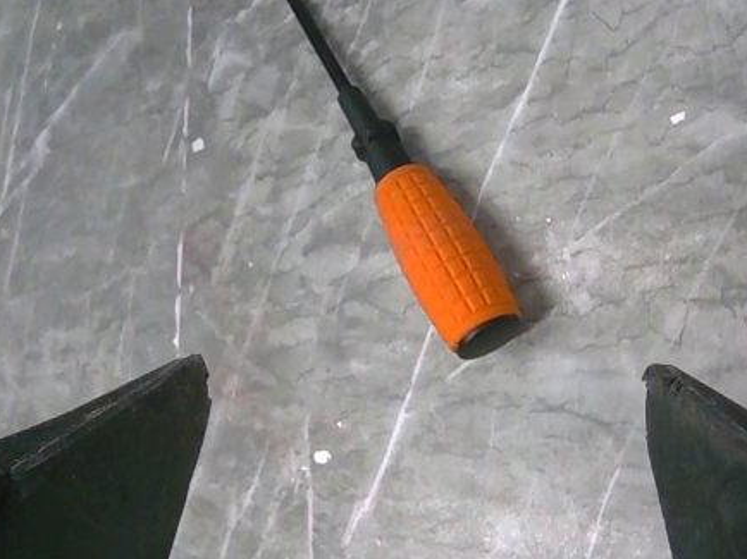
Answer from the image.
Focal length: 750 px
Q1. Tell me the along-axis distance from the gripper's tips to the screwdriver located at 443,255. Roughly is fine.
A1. Something like 3in.

